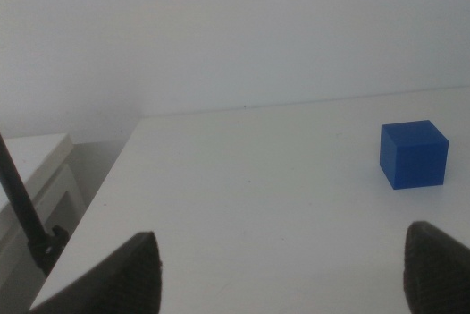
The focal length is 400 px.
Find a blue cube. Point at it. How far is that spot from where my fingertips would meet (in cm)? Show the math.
Where the fingertips would meet: at (289, 252), depth ≈ 11.9 cm
Blue cube: at (414, 144), depth ≈ 37.7 cm
Forward = object depth - fingertip depth = 37.7 - 11.9 = 25.8 cm
Right of the fingertips ≈ 12.4 cm
Down from the fingertips ≈ -3.9 cm
Distance = sqrt(forward^2 + right^2 + down^2) = sqrt(25.8^2 + 12.4^2 + (-3.9)^2) = 28.9 cm
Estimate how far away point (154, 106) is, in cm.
62.6
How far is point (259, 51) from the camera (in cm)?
58.5
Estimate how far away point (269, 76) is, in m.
0.60
